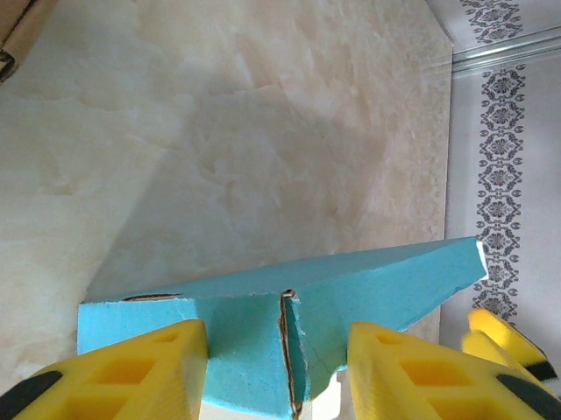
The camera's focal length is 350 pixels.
What's the distance between the gripper's fingertips and the brown cardboard box at (22,17)?
Answer:
0.121 metres
Specify the displacement of the fingertips to the paper box at (277,319), resolved along the gripper's left-right, up-down and forward-back axes.
Answer:
Left by 0.000 metres, up by 0.013 metres, back by 0.007 metres
